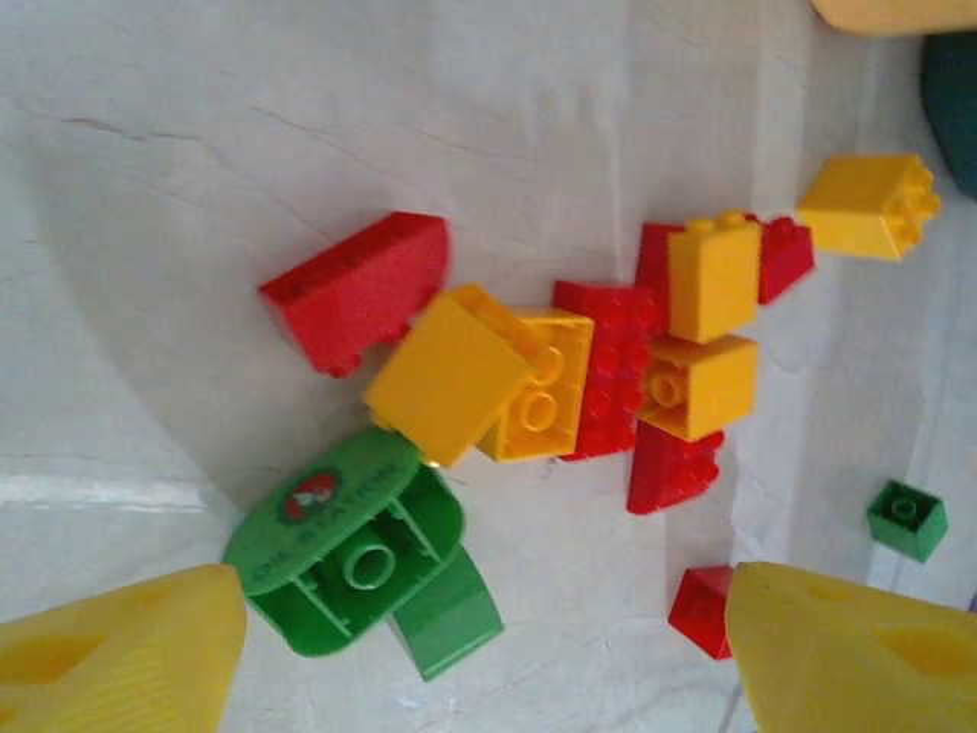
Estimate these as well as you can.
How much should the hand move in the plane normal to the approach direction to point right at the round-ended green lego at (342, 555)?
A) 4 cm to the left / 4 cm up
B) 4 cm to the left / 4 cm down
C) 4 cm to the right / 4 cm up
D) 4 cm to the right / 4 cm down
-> B
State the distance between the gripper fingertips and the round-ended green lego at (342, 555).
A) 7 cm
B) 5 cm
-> A
